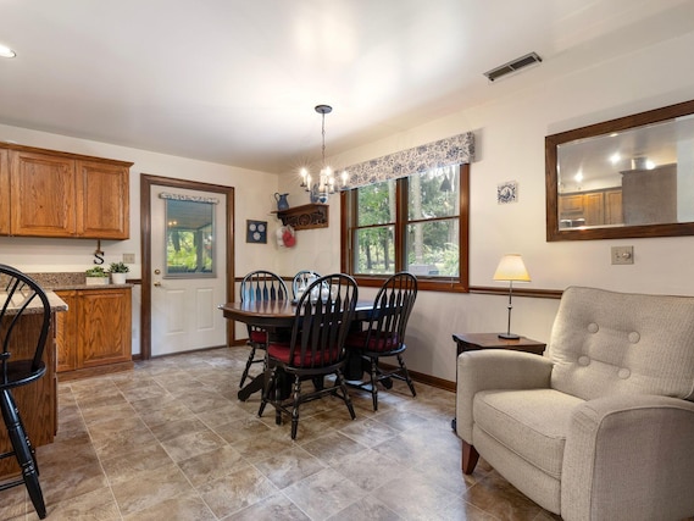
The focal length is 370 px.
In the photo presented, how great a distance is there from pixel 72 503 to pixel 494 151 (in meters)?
3.36

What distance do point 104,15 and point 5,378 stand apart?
180cm

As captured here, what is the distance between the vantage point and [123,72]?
8.06ft

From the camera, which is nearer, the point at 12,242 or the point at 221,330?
the point at 12,242

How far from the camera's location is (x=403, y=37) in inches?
81.5

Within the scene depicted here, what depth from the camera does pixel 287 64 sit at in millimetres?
2352

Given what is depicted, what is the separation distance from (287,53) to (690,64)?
2.30 metres

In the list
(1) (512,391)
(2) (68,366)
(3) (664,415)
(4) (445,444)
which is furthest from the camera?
(2) (68,366)

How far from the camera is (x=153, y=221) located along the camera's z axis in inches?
167

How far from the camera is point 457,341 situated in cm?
240

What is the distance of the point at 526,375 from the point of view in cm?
188

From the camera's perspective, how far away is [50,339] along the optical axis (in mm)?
2081

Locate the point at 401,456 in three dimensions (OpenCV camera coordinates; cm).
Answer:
(31, 109, 204)

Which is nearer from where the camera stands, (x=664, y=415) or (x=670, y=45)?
(x=664, y=415)

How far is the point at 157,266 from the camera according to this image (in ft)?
14.0

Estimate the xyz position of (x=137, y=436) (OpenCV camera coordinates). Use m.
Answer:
(-1.31, 1.10, 2.29)

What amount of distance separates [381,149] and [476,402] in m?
2.77

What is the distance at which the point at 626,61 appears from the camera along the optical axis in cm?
226

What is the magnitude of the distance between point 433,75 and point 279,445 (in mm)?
2572

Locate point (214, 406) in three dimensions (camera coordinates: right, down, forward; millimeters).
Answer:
(-997, 1099, 2757)

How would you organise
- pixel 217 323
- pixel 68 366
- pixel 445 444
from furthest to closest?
1. pixel 217 323
2. pixel 68 366
3. pixel 445 444

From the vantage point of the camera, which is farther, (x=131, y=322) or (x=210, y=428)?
(x=131, y=322)

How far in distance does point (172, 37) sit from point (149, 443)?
7.79 ft
